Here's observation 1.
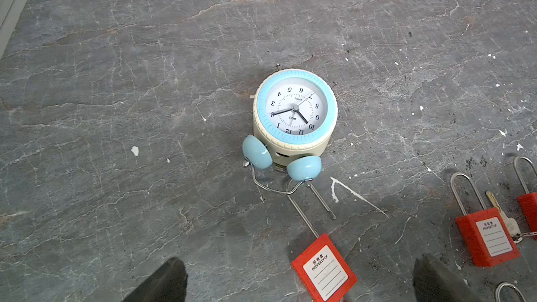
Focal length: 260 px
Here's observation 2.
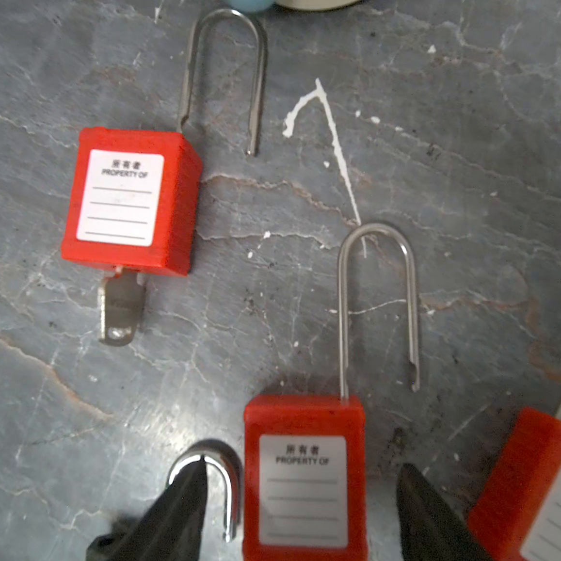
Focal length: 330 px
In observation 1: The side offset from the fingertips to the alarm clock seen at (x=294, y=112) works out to 4 millimeters left.
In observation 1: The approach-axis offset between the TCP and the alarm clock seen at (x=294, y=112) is 165 millimeters.
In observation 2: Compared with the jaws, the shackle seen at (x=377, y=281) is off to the right.
